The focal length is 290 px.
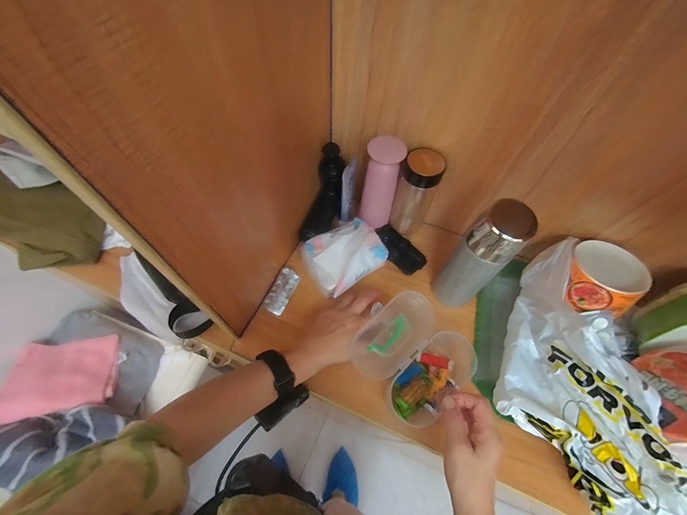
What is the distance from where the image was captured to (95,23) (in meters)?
0.154

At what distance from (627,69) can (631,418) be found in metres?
0.395

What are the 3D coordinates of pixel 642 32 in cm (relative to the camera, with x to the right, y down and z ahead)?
(29.0, -21.8, 28.4)

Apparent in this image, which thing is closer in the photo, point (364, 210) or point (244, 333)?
point (244, 333)

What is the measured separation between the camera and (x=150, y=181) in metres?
0.220

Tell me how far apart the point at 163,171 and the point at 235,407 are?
0.260m

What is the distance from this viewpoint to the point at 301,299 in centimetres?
52.1

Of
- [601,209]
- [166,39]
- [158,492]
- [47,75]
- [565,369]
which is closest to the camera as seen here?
[47,75]

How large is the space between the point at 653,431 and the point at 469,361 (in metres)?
0.200

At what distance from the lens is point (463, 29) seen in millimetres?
336

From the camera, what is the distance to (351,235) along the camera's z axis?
530 mm

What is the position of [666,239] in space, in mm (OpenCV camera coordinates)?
(479, -27, 435)

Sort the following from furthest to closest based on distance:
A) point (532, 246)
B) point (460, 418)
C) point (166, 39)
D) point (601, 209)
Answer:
point (532, 246) > point (601, 209) > point (460, 418) > point (166, 39)

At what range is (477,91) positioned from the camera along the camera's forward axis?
0.379m

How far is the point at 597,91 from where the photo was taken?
1.094ft

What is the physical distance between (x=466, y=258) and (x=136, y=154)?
1.251ft

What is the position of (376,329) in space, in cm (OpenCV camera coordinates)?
(5.0, 10.8, 44.0)

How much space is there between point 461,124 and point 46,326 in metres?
1.043

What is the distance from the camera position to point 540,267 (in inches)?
19.13

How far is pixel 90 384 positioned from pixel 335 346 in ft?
2.099

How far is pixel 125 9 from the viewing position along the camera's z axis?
164mm

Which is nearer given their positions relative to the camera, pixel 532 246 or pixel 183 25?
pixel 183 25

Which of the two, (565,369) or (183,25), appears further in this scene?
(565,369)
